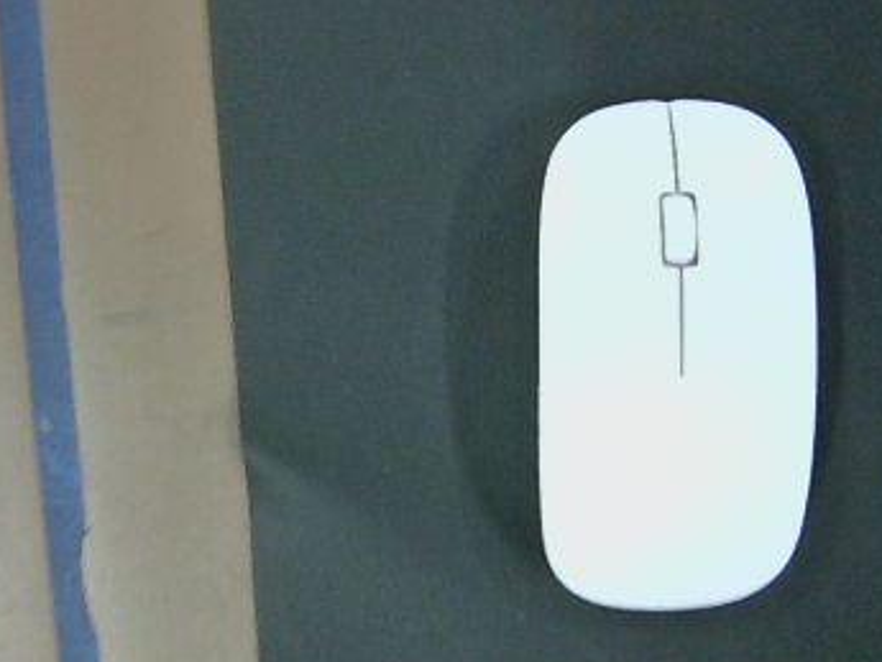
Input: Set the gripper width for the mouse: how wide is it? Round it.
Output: 6 cm
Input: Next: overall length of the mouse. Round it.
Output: 11 cm
